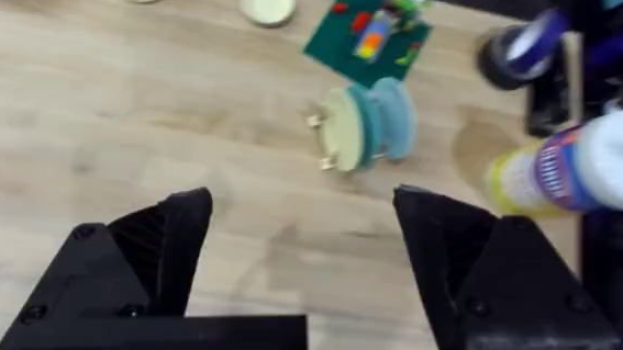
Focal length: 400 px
[request] What's the camera's distance to the green board at (337, 44)? Give it in mm. Roughly is fine. Format: JSON
[reply] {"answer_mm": 644}
[request] What's the camera depth reading for the spot at pixel (223, 111)? Give it in mm. Roughly is fine. Format: JSON
[reply] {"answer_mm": 600}
[request] Depth check: is the spot at pixel (568, 258) in front of the spot at pixel (586, 160) from the camera's point of view? Format: JSON
[reply] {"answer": false}
[request] Need depth of the spot at pixel (185, 81) from the camera. Give it in mm. Roughly is fine. Format: JSON
[reply] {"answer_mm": 600}
[request] how far away is the spot at pixel (586, 160) from the spot at pixel (52, 57)
Give it in mm. Roughly is fine. Format: JSON
[reply] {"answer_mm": 712}
